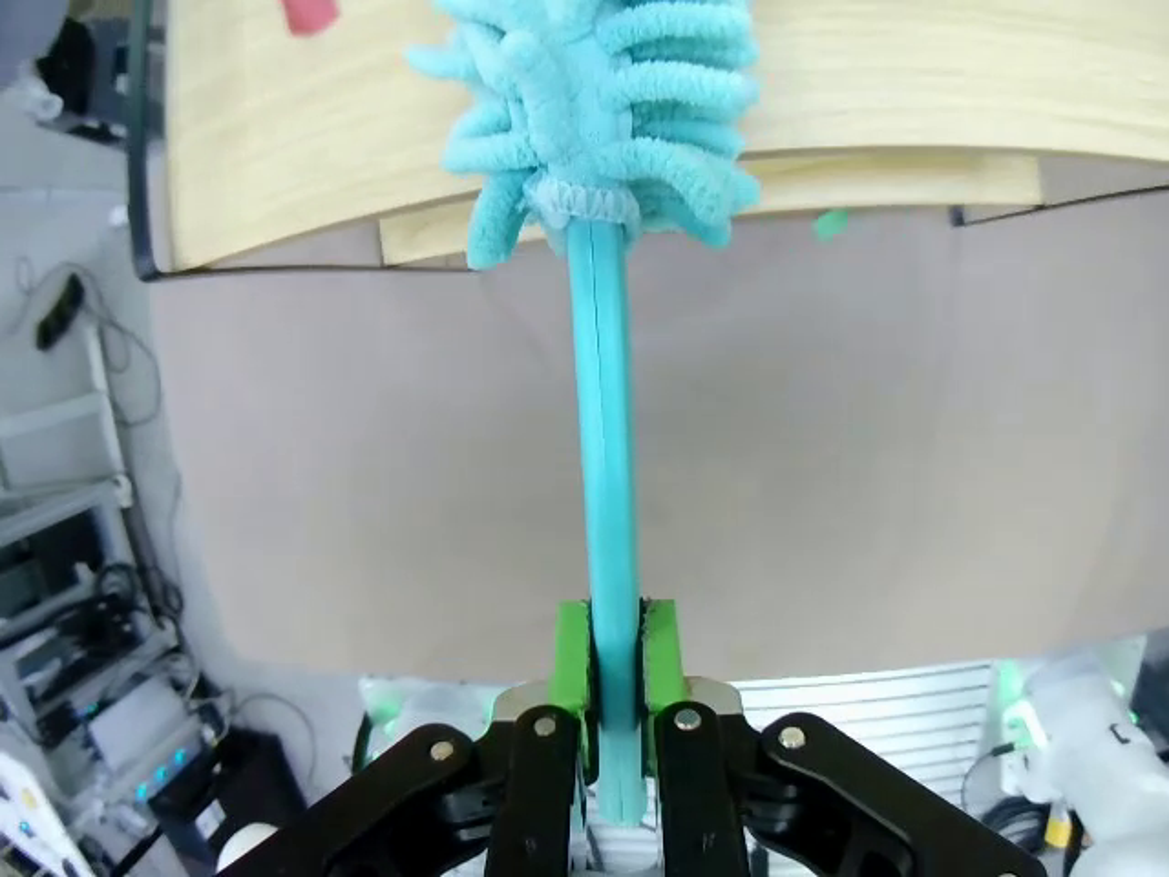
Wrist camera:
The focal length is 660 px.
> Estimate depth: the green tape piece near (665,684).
119 millimeters.
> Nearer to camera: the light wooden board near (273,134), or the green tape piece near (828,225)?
The light wooden board.
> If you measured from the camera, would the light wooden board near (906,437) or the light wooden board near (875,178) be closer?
The light wooden board near (875,178).
